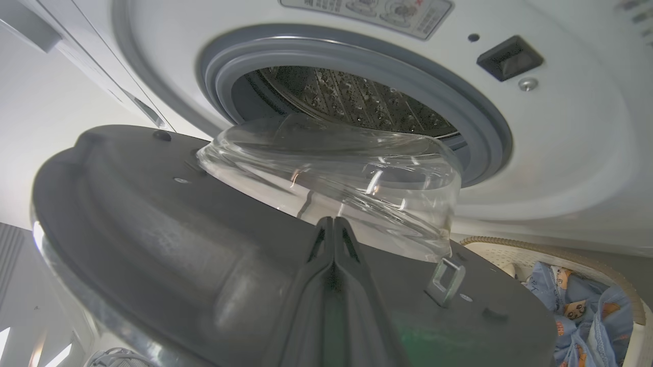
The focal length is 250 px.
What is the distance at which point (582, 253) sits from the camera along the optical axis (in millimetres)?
307

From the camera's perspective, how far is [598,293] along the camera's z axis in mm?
323

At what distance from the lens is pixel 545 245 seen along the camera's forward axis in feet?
1.151

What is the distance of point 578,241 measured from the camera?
310 mm
